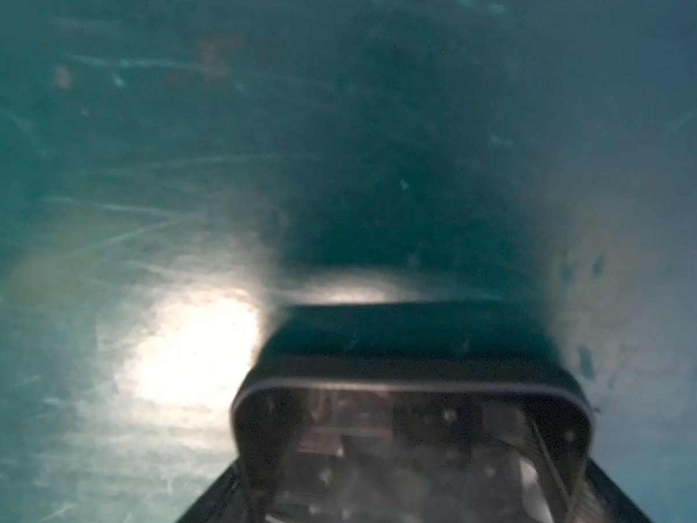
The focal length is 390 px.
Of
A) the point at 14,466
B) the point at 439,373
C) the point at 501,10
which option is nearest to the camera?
the point at 501,10

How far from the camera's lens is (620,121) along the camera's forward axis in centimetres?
5.7

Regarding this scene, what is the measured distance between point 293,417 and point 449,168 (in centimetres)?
5.5

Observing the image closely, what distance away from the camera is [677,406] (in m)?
0.078

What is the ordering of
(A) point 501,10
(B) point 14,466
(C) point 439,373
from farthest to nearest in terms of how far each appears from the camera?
(B) point 14,466
(C) point 439,373
(A) point 501,10

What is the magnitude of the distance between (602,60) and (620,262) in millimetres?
34

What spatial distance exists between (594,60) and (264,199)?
5.8cm

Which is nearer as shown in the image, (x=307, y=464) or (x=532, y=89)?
(x=532, y=89)

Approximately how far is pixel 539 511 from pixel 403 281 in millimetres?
58

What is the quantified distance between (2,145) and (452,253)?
8.0cm

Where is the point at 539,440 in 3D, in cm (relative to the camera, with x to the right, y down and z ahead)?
(3.9, 3.4, 7.5)

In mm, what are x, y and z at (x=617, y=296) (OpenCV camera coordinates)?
(53, 6, 70)

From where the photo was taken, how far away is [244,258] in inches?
3.07

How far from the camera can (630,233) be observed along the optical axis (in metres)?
0.064

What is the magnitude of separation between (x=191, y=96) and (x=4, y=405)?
86 mm

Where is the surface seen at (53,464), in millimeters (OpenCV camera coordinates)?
(-73, 48, 111)

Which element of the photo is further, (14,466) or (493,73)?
(14,466)

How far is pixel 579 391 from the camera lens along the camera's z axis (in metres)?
0.072

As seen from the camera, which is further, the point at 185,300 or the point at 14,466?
the point at 14,466

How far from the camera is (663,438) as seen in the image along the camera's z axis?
82 millimetres

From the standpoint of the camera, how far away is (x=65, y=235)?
0.081 m

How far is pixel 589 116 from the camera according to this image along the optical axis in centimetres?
5.8

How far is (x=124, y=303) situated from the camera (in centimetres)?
8.6
